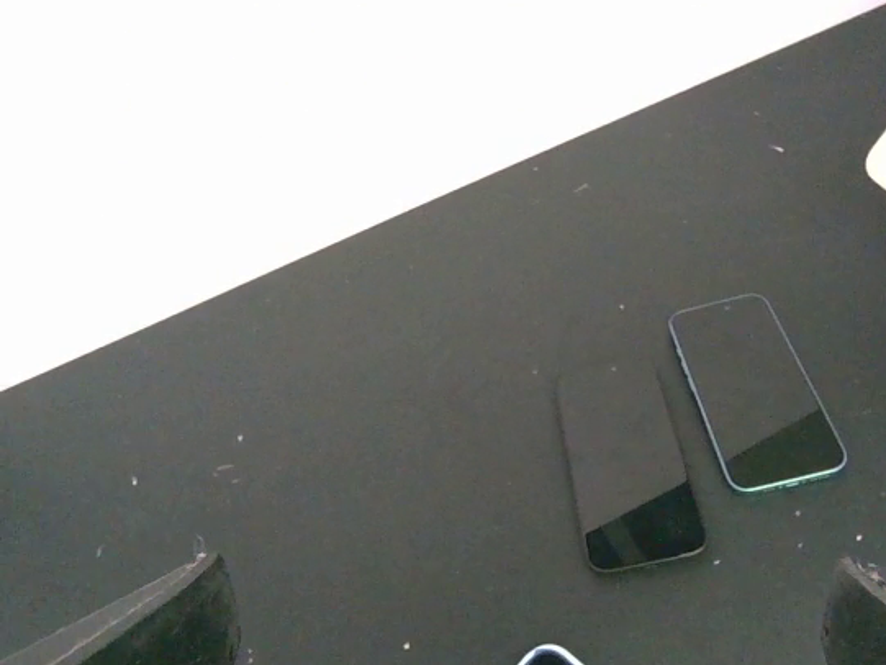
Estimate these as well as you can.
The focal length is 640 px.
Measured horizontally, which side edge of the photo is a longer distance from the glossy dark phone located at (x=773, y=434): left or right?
left
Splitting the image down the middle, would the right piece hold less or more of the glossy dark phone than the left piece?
more
